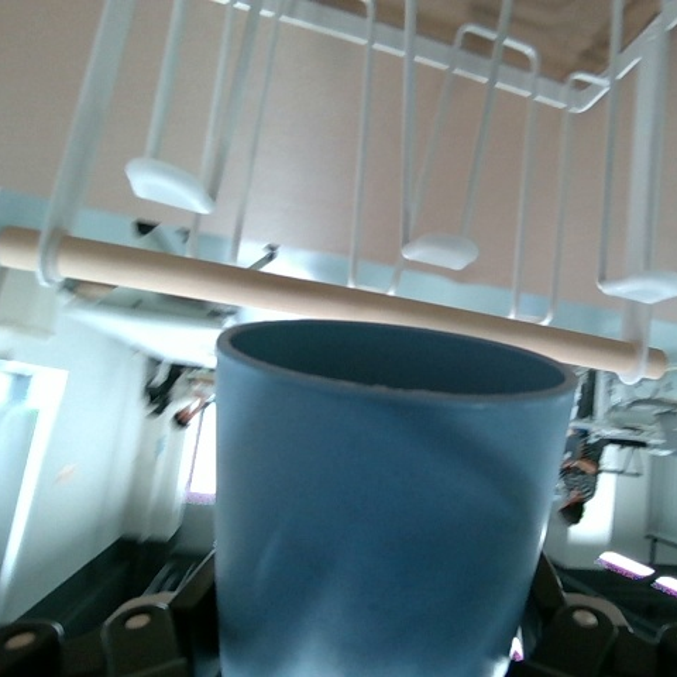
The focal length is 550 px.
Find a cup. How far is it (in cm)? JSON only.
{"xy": [382, 494], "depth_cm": 8.5}
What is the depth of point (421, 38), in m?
0.287
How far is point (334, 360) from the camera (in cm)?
14.3
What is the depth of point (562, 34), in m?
0.272
